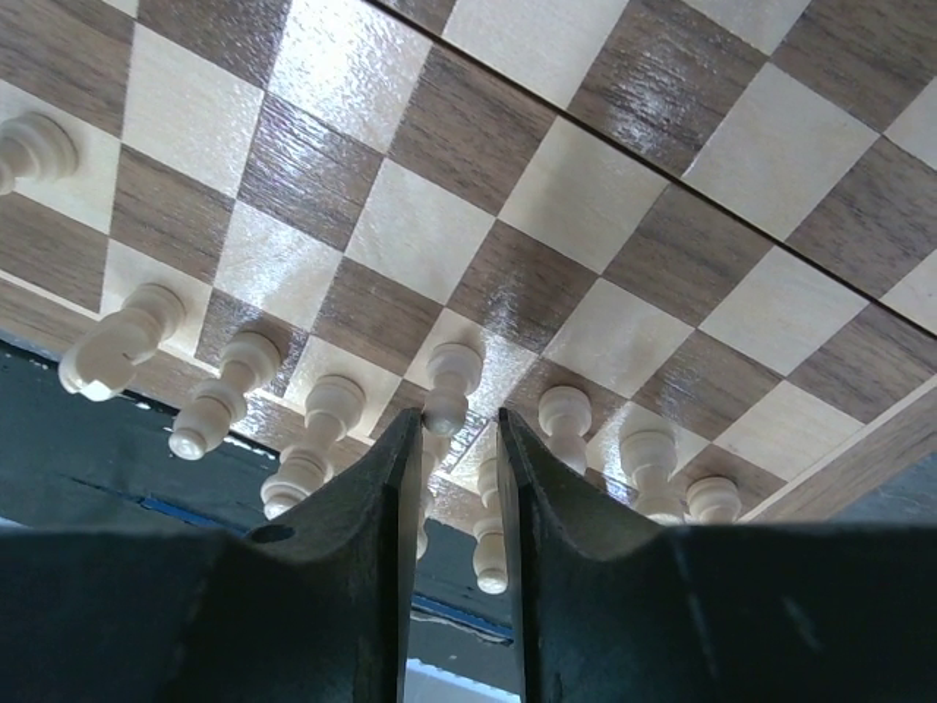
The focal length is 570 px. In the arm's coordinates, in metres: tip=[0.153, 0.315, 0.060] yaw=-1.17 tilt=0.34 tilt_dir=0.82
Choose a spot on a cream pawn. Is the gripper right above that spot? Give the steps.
Cream pawn: at (451, 374)
Going straight down, the gripper lands at: (457, 422)
Error right in the image ≈ -0.003 m
Error up in the image ≈ 0.006 m
Image right, in the arm's axes = (cos(yaw), sin(yaw)) = (cos(-1.17), sin(-1.17)) = (0.390, -0.921)
Image up, in the arm's axes = (-sin(yaw), cos(yaw)) = (0.921, 0.390)
Move = error right · image right + error up · image up = -0.003 · (0.390, -0.921) + 0.006 · (0.921, 0.390) = (0.004, 0.005) m
Goal = tip + move = (0.153, 0.315) + (0.004, 0.005) = (0.157, 0.320) m
Length of the move = √(0.004² + 0.005²) = 0.006 m
Lined up (within 0.02 m)? 0.006 < 0.02, so yes
